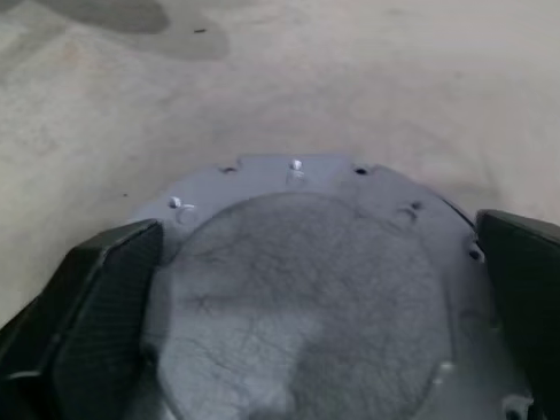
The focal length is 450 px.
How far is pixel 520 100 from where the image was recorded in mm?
155

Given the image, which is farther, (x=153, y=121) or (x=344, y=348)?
(x=153, y=121)

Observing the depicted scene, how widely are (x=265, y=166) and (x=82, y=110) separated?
0.245 feet

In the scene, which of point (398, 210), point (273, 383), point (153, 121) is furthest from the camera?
point (153, 121)

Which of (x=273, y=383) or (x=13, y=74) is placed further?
(x=13, y=74)

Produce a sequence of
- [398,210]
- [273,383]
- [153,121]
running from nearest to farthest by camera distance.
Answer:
[273,383], [398,210], [153,121]

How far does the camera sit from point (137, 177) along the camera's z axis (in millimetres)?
132

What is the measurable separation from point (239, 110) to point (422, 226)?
0.251 feet

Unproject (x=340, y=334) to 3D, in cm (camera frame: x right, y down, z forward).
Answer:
(1.1, 2.3, 8.6)

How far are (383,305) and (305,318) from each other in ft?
0.051

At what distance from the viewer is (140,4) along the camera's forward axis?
0.181 m

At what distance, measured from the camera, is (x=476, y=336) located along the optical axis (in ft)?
0.282

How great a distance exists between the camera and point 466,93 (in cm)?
15.7

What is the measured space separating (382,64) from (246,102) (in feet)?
0.178

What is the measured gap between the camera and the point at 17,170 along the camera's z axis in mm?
134

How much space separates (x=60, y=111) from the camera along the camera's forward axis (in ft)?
0.482

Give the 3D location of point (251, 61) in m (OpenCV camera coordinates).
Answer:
(-0.010, -0.055, 0.165)

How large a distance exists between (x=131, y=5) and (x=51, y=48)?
37 mm

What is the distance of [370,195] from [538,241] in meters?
0.038

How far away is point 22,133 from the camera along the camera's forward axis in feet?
0.467

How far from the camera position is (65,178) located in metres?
0.132

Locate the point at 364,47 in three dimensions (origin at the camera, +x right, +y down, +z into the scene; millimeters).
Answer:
(32, -62, 171)

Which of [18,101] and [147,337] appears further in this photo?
[18,101]
